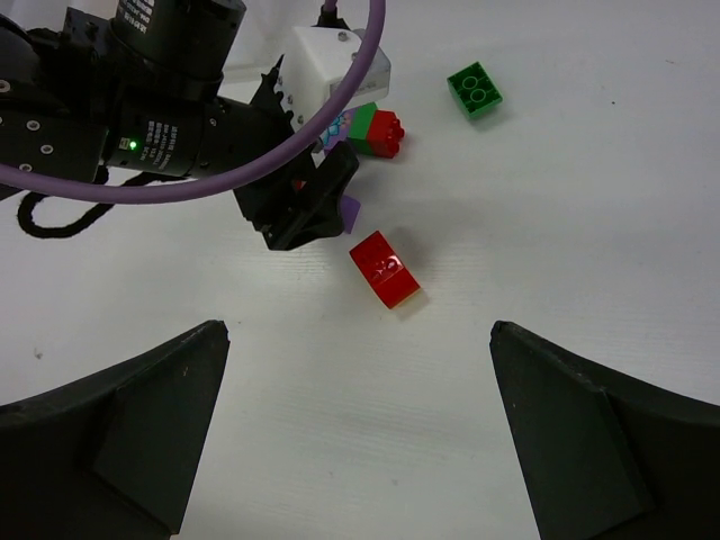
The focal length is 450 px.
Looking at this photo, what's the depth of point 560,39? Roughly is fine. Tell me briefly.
Its depth is about 0.40 metres.

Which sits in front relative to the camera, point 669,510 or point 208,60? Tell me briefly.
Point 669,510 is closer to the camera.

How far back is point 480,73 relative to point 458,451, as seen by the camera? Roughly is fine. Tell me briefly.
Roughly 0.06 metres.

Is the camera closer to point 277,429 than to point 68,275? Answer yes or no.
Yes.

